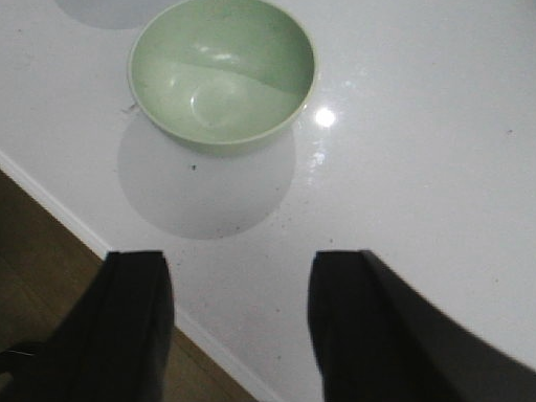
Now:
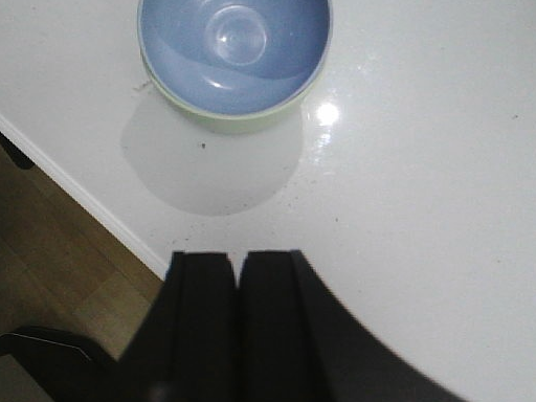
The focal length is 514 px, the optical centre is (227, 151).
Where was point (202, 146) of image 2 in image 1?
[192, 168]
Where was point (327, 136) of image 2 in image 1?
[320, 155]
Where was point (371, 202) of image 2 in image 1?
[365, 222]
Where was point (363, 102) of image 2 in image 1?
[355, 119]
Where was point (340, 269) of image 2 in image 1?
hidden
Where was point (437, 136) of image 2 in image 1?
[430, 153]
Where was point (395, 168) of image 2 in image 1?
[388, 186]
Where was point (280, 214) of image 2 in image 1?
[273, 236]
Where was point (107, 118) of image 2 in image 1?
[96, 141]
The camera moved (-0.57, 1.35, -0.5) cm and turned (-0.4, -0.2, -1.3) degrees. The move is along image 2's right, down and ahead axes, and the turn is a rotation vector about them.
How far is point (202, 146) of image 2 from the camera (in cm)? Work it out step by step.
Match in image 1: (192, 168)
Lens distortion: small
Corrected for the turn = (192, 168) rotated by (0.4, 0.2, 1.3) degrees = (193, 164)
Parallax in y = 164 - 146 = 18 px
Pixels from centre = 164 - 151 = 13 px
Depth = (focal length × move down - pixels from centre × move ahead) / parallax = (514 × 1.35 - 13 × (-0.5)) / 18 = (693.9 - (-6.5)) / 18 = 700.4 / 18 = 38.9 cm
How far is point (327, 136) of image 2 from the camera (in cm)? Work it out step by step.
Match in image 1: (320, 155)
Lens distortion: small
Corrected for the turn = (320, 155) rotated by (0.4, 0.2, 1.3) degrees = (322, 154)
Parallax in y = 154 - 136 = 18 px
Pixels from centre = 154 - 151 = 3 px
Depth = (focal length × move down - pixels from centre × move ahead) / parallax = (514 × 1.35 - 3 × (-0.5)) / 18 = (693.9 - (-1.5)) / 18 = 695.4 / 18 = 38.6 cm
